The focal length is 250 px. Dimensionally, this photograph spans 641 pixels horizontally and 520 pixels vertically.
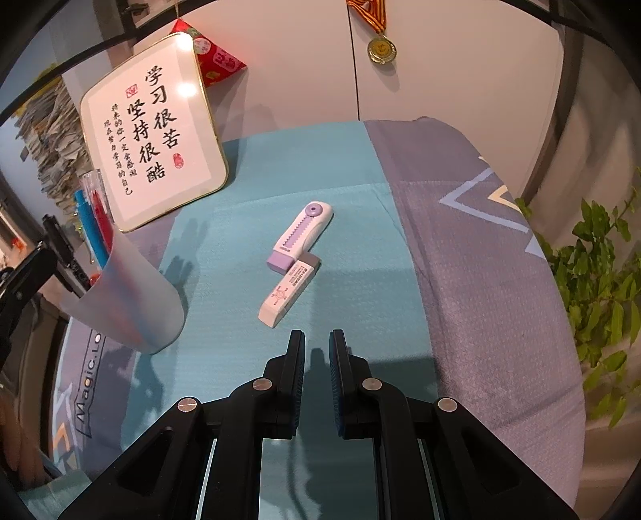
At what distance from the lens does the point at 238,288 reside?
0.20m

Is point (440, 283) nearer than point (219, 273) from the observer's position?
Yes

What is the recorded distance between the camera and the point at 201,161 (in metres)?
0.26

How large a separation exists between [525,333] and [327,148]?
30.8 centimetres

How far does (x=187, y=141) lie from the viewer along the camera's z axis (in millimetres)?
239

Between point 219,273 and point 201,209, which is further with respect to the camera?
point 201,209

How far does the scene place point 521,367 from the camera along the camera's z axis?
12.8cm

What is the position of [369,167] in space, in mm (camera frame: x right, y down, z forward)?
(60, -123, 265)

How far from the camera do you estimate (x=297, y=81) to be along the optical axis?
1.370 feet

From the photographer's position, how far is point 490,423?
113mm

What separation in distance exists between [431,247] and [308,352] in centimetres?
13.3

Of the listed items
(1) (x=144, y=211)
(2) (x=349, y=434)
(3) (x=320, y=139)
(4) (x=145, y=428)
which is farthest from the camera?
(3) (x=320, y=139)

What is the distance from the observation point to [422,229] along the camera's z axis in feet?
0.68

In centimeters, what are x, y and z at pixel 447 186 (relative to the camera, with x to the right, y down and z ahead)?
(14.2, -9.6, 23.4)

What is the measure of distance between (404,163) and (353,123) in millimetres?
140

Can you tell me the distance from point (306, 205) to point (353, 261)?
0.08 m

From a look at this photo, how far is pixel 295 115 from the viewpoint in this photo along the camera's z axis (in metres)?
0.49

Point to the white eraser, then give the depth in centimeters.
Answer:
(289,293), 18.1 centimeters
